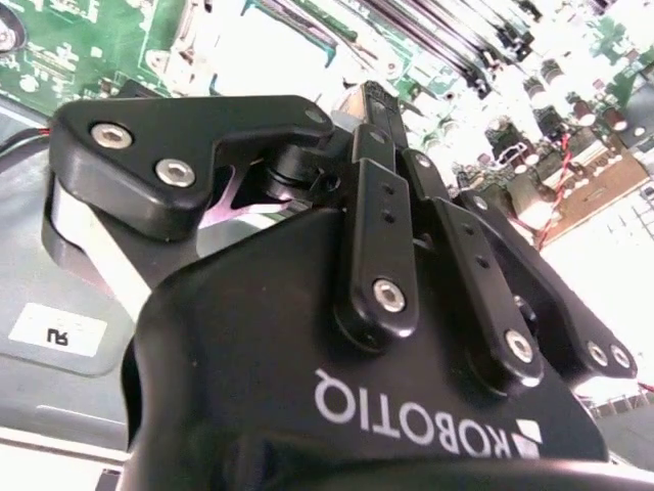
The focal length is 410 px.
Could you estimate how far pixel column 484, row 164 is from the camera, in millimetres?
221 mm

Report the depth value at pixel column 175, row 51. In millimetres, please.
179 mm

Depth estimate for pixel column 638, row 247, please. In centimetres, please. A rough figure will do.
18 cm

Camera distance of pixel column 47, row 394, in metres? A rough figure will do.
0.15 m

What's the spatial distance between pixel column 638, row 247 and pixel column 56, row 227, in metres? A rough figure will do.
0.22 m

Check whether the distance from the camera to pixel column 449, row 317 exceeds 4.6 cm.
yes

